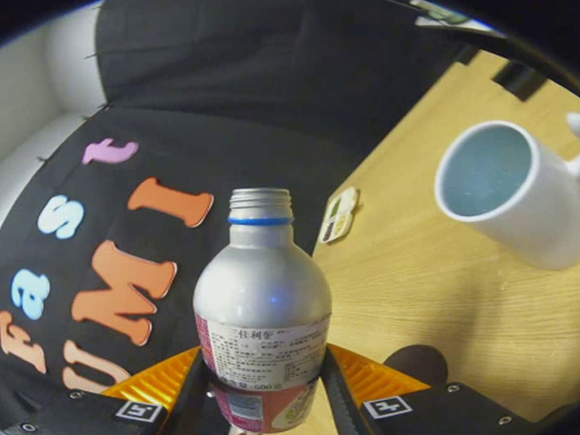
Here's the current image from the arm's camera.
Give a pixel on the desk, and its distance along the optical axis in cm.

(448, 318), 20 cm

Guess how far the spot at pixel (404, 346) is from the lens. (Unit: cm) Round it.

Maybe 24 cm.

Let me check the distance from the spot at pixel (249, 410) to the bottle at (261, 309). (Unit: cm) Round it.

~7 cm

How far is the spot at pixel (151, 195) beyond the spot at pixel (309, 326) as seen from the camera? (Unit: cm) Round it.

Looks like 81 cm.

